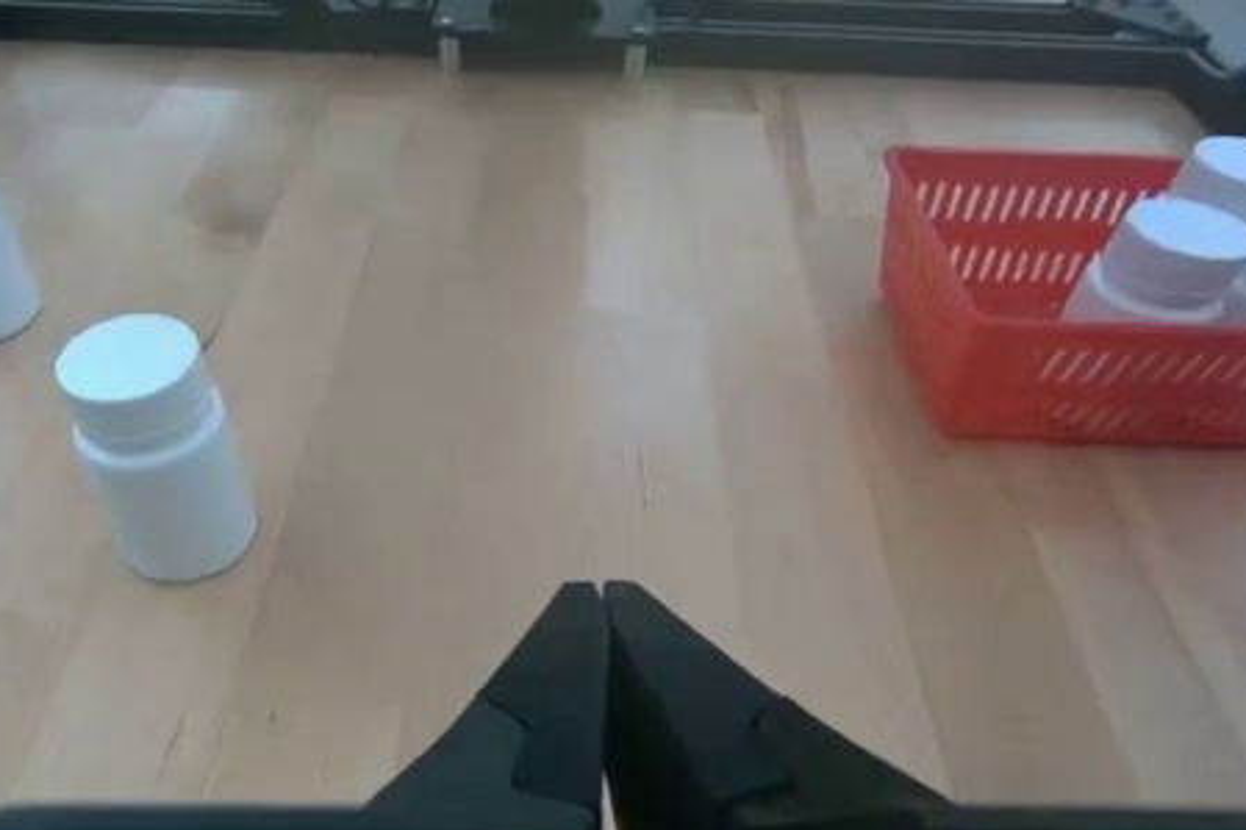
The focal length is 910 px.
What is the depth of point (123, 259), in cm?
38.7
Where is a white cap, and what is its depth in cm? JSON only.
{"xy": [131, 376], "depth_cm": 22.8}
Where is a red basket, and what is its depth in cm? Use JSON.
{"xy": [1000, 217], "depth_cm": 35.8}
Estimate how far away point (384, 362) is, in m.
0.342
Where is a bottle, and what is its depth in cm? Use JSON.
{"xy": [156, 448], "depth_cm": 23.5}
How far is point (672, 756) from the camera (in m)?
0.072
